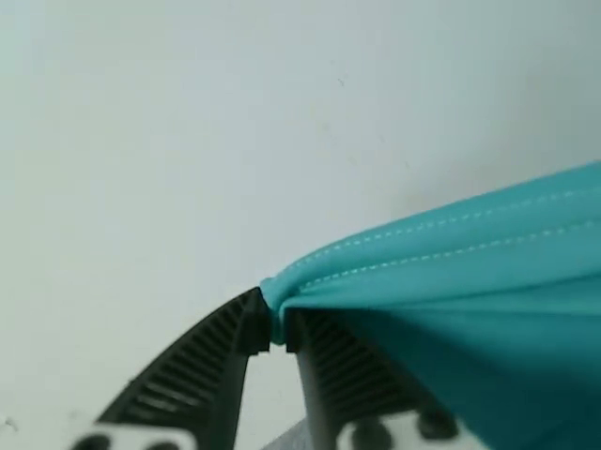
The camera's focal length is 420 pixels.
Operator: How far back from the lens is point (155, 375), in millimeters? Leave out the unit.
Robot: 91
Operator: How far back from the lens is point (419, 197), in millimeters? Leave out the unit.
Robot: 259
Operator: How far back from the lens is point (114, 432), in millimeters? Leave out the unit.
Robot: 72
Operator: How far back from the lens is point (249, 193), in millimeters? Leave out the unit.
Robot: 269
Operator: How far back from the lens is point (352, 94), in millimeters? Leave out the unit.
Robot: 258
